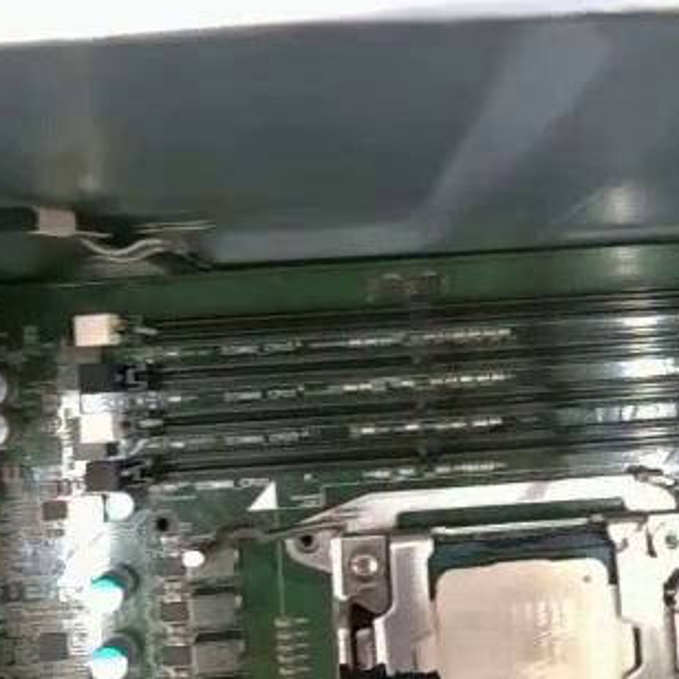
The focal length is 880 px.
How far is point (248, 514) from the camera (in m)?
0.201
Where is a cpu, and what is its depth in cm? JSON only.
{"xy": [527, 658], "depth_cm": 19.4}
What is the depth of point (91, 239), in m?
0.169
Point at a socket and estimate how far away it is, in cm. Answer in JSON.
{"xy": [671, 607], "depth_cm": 19.7}
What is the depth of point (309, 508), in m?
0.201
